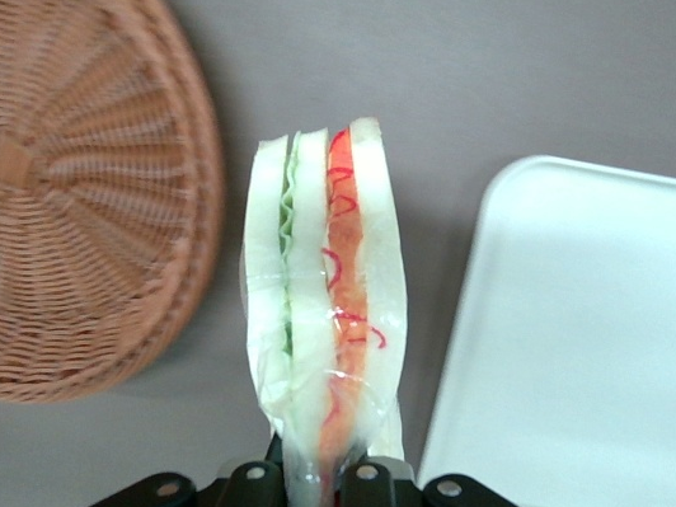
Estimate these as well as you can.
1. What's farther from the viewpoint: the point at (397, 238) or the point at (83, 142)? Answer in a sentence.
Depth comparison of the point at (397, 238) and the point at (83, 142): the farther is the point at (83, 142).
2. What's the camera's distance to the point at (432, 449)? Answer in a sentence.
The z-distance from the camera to the point at (432, 449) is 345 mm.
3. From the point at (536, 503), how far is the sandwich at (324, 333)? Answer in a sentence.
Going straight from the point at (536, 503) to the sandwich at (324, 333) covers 305 mm.
4. Guess how far the sandwich at (324, 333) is from the lens. Answer in a sentence.
Relative to the camera, the sandwich at (324, 333) sits at a depth of 136 mm.
5. Could you estimate how far the point at (536, 503) is from the camera? Answer in a sentence.
The point at (536, 503) appears at a camera distance of 346 mm.
6. How far does the camera sit from the point at (625, 398)? Answer in a sentence.
The camera is separated from the point at (625, 398) by 319 mm.
